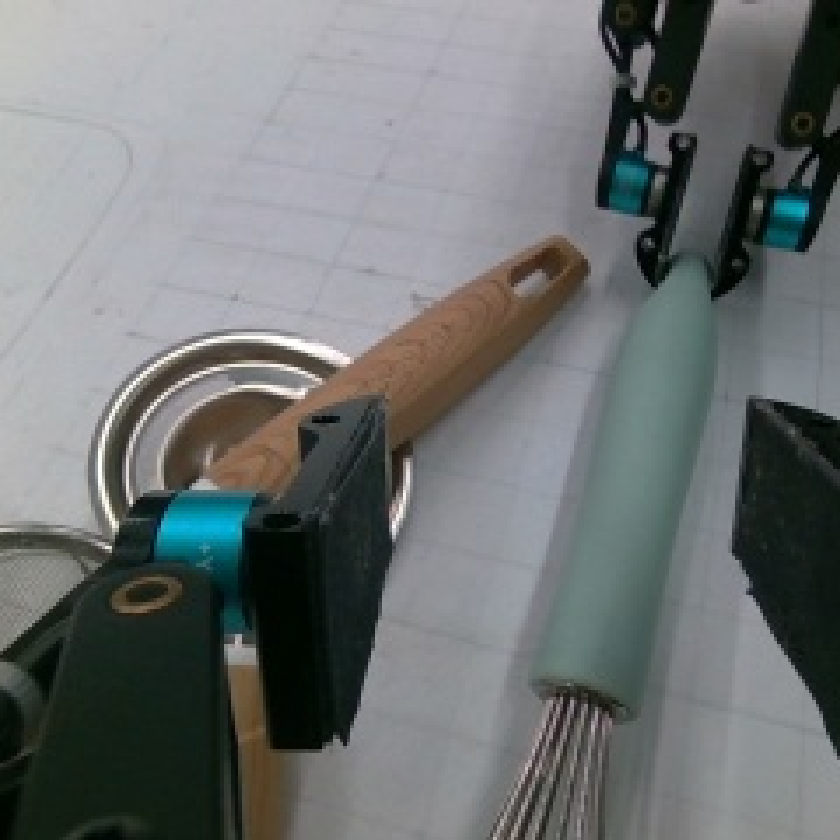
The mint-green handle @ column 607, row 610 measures 2.1 cm across.
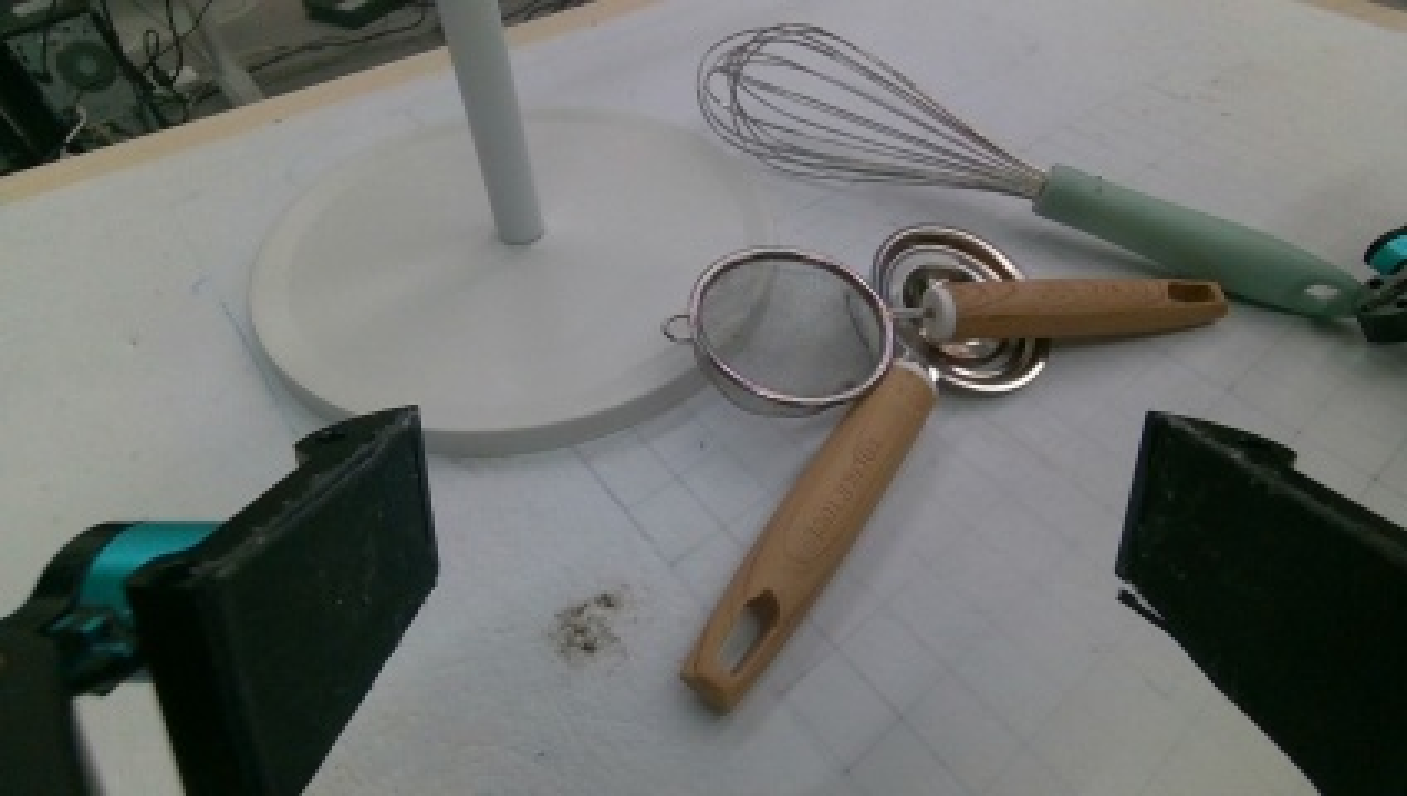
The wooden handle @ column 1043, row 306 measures 2.0 cm across.
